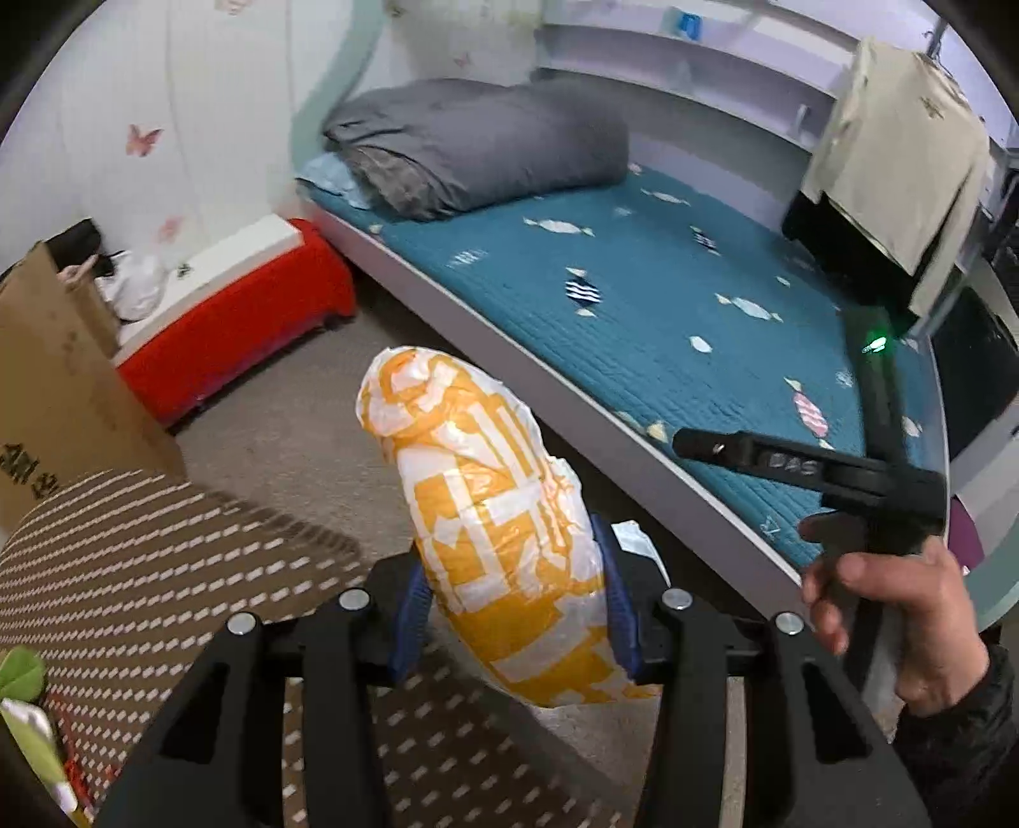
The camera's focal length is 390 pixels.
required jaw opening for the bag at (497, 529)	4.5 cm
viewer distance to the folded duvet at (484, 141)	79.2 cm
